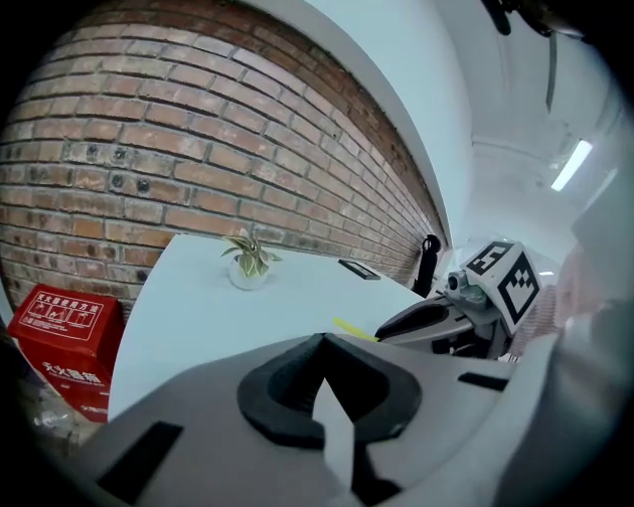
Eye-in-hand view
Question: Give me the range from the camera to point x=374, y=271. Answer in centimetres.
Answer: Roughly 69.1 cm from the viewpoint.

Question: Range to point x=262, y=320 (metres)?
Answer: Maybe 0.184 m.

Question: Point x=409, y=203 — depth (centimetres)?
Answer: 92.4 cm from the camera.

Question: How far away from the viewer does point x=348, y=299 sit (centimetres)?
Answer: About 33.3 cm.

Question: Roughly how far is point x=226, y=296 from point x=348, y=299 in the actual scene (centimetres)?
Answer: About 24.7 cm apart.

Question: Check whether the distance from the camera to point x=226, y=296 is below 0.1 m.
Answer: nope

